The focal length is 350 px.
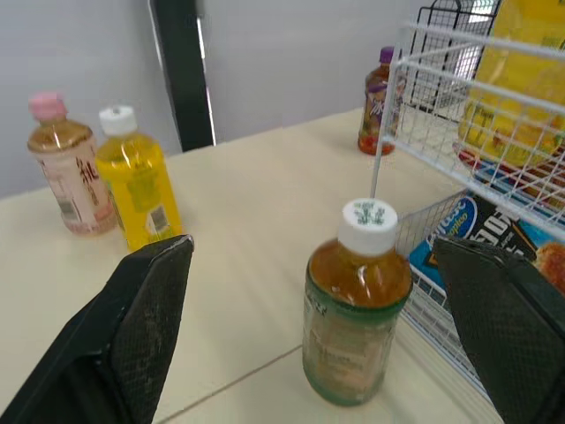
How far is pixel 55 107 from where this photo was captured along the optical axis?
1.121ft

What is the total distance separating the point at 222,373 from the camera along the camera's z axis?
0.278 meters

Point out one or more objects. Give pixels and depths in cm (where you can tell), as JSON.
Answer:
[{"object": "dark purple-capped bottle", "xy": [379, 101]}, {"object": "amber bottle", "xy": [353, 319], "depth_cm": 19.5}]

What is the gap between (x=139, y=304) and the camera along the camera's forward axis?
6.5cm

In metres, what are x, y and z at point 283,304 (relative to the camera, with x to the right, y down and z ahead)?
(0.000, 0.087, 0.332)

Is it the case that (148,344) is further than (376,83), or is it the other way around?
(376,83)

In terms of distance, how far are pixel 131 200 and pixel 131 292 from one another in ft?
0.948

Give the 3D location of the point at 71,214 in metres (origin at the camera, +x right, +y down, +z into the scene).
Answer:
(-0.238, 0.002, 0.386)

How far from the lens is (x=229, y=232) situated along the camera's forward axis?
417mm

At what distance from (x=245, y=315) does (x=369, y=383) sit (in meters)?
0.127

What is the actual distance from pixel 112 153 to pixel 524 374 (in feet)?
1.091

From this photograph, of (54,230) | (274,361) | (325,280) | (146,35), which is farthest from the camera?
(146,35)

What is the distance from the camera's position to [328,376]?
237mm

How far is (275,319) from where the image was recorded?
31.8 cm

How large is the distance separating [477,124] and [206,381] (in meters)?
0.281

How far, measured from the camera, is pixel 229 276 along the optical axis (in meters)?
0.361

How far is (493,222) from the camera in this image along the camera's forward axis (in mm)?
265

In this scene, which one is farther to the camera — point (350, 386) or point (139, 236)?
point (139, 236)
